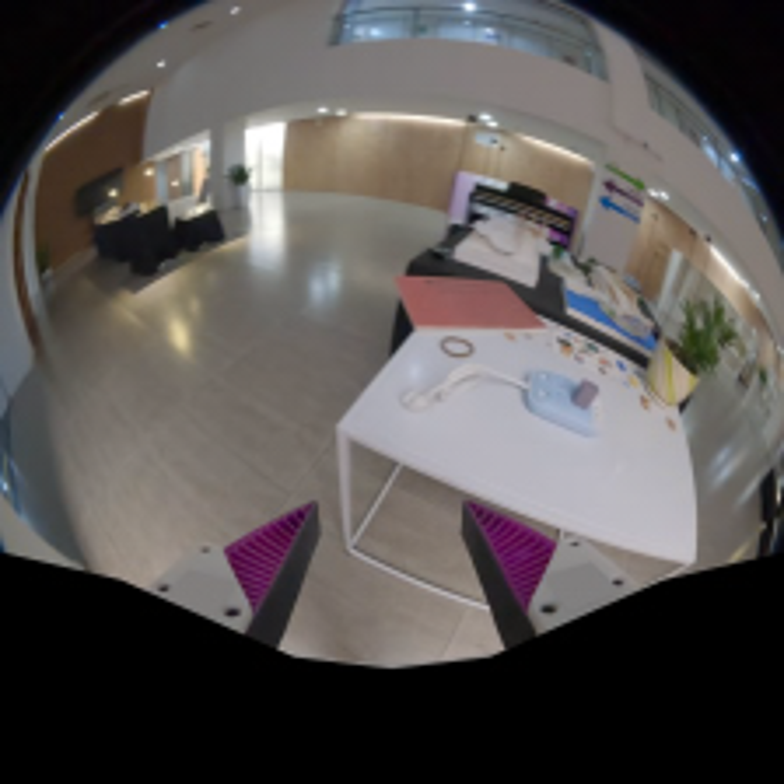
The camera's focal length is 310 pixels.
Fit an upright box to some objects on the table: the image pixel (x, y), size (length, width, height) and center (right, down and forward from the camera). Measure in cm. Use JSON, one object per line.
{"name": "white cable", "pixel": [470, 372], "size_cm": [25.4, 5.8, 6.1], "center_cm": [13.9, -2.2, 53.3]}

